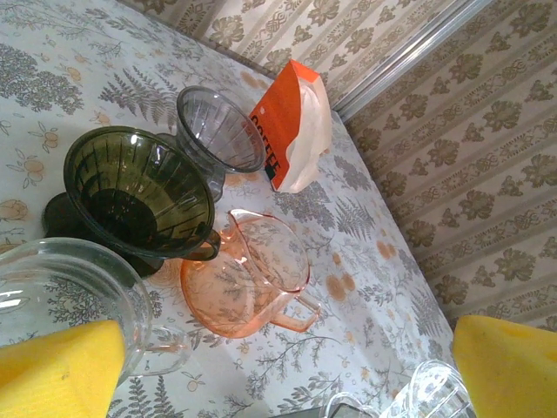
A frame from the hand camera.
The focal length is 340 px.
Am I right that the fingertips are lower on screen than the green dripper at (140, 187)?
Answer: Yes.
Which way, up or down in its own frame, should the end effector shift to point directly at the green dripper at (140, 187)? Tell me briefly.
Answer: Shift down.
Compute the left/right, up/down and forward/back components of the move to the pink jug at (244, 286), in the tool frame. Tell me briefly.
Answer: Move 1.7 inches left, 6.3 inches down and 8.7 inches forward.
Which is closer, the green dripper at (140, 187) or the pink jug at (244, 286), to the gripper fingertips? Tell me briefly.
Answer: The green dripper is nearest.
